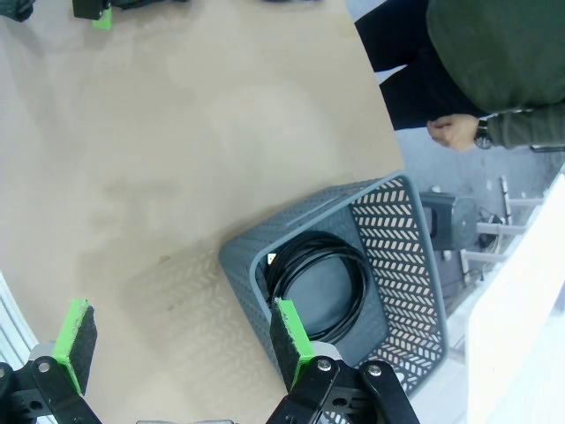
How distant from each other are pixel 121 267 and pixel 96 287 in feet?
0.144

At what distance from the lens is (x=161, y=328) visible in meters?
0.364

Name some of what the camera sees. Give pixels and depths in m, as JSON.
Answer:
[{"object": "grey holey basket", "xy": [239, 265], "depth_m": 0.291}]

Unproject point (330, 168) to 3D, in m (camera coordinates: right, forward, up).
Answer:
(0.062, 0.369, 0.063)

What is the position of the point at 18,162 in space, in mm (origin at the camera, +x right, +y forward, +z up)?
(-323, 303, 74)

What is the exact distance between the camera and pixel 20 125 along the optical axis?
0.297m

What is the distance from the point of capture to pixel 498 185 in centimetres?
170.9

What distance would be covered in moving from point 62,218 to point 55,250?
41 millimetres

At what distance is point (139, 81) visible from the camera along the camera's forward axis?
0.366m

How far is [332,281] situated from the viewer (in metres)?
0.418

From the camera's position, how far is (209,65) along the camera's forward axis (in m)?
0.368

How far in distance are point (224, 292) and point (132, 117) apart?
246mm

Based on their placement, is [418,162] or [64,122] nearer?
[64,122]

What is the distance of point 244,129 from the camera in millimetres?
368

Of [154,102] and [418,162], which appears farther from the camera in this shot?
[418,162]

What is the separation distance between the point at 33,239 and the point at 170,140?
0.218 m

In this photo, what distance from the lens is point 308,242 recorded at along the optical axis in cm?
37.9
